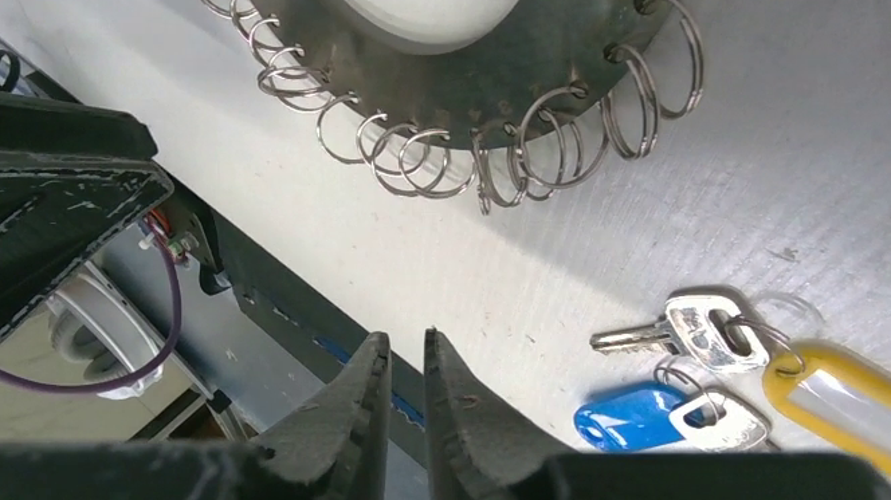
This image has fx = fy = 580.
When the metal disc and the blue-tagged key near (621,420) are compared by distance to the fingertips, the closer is the metal disc.
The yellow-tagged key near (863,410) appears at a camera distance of 5.0 inches.
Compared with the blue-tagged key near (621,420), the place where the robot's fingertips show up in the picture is higher.
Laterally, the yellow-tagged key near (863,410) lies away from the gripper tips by 4.1 inches to the right.
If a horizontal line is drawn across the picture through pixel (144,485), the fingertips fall above it.
